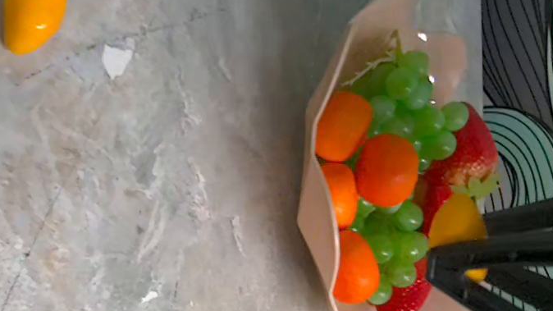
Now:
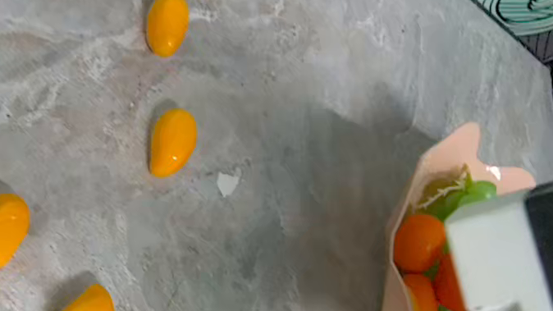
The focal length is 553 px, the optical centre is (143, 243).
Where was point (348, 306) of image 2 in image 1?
[262, 204]
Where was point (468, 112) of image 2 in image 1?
out of view
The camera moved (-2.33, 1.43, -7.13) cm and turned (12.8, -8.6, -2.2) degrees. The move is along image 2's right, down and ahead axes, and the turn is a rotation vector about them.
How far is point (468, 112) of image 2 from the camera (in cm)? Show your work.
In image 1: out of view, so can't triangulate
Estimated depth ≈ 56.4 cm
